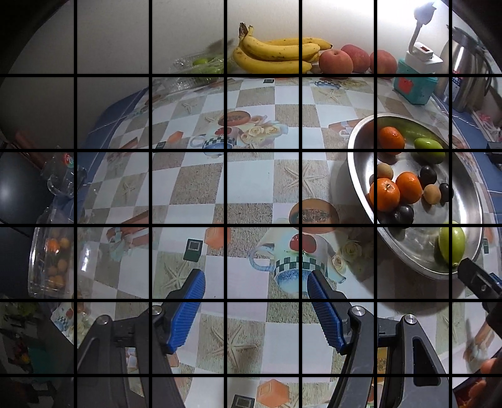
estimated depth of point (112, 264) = 21.8cm
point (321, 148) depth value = 23.1cm
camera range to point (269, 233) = 20.0cm
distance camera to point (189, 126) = 29.6cm
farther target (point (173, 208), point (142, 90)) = point (142, 90)
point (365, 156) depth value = 21.1cm
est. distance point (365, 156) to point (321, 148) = 6.0cm
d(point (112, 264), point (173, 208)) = 12.8cm
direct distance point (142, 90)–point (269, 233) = 64.1cm
